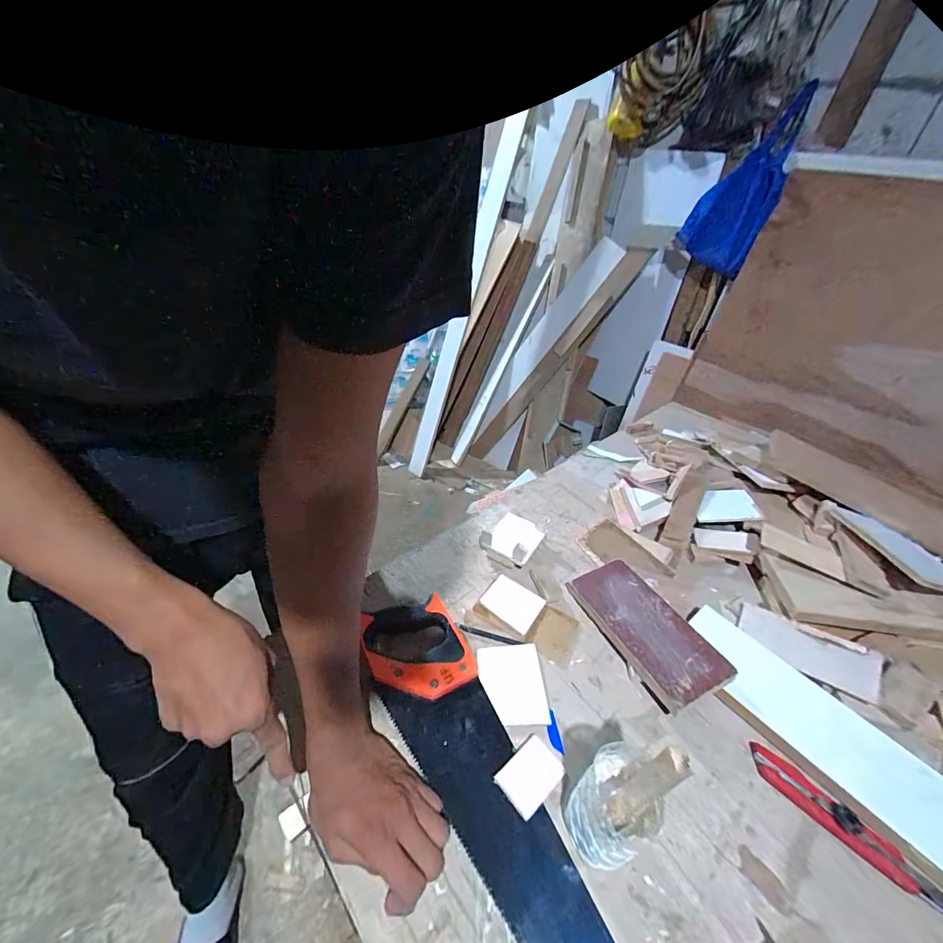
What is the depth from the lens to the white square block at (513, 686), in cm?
47.4
